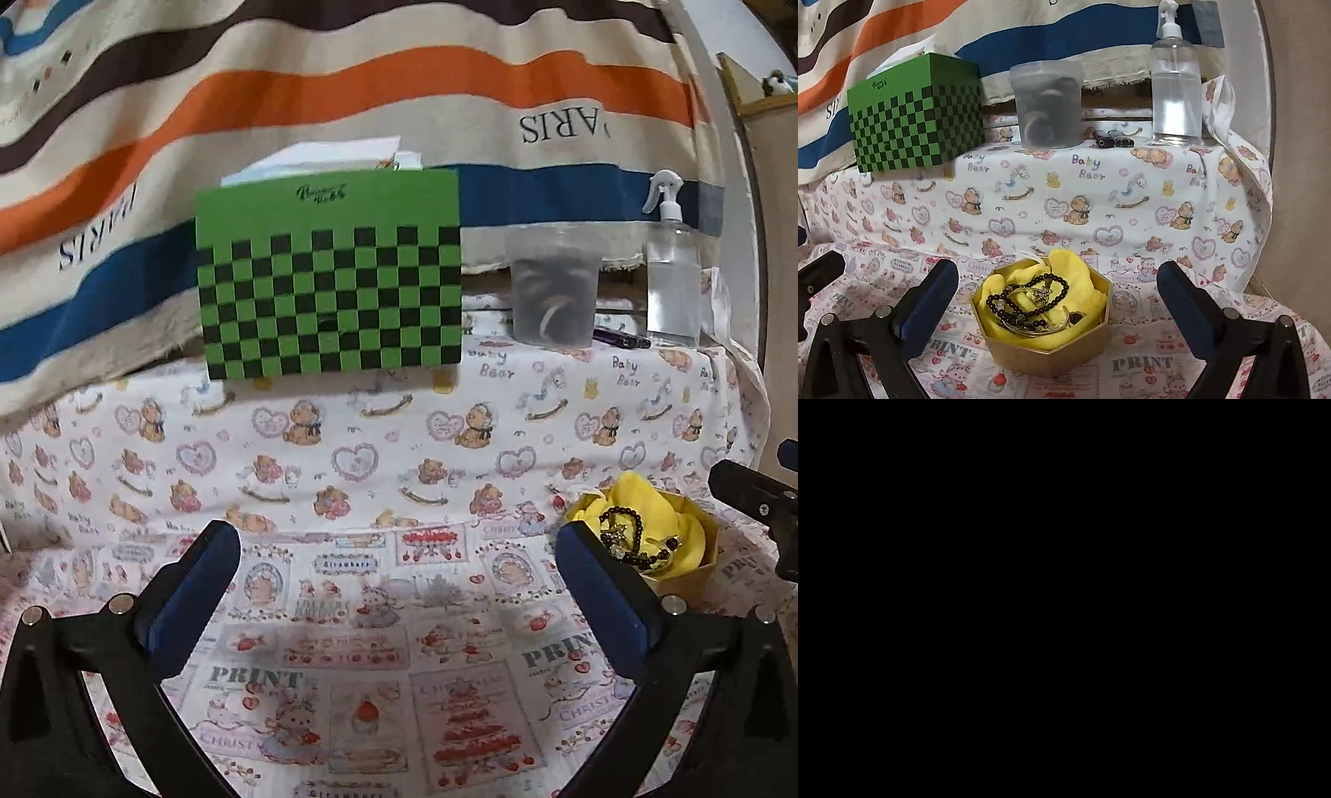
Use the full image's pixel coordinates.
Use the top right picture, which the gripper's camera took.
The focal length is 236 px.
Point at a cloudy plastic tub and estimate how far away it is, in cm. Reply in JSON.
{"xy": [1047, 106], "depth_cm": 25.7}
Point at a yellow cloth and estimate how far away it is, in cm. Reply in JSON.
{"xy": [1076, 275], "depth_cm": 21.8}
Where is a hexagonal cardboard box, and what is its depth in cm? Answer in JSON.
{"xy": [1053, 353], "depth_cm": 13.2}
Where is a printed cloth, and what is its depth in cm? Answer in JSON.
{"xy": [1153, 370], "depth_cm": 13.1}
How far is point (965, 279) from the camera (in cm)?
26.3
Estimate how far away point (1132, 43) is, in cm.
26.2
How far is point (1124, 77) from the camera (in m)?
0.281
